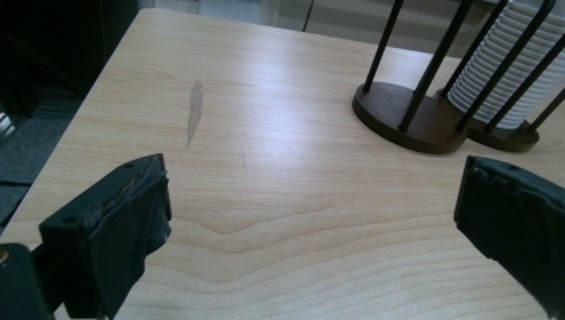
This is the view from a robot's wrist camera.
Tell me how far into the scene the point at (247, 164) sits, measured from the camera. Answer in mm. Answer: About 185 millimeters.
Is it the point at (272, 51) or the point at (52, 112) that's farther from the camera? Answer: The point at (52, 112).
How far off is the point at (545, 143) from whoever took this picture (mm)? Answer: About 311 millimeters.
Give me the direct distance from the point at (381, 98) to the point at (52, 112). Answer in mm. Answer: About 1446 millimeters.
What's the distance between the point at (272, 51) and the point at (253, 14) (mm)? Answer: About 1983 millimeters.
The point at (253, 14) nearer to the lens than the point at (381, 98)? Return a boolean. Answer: False
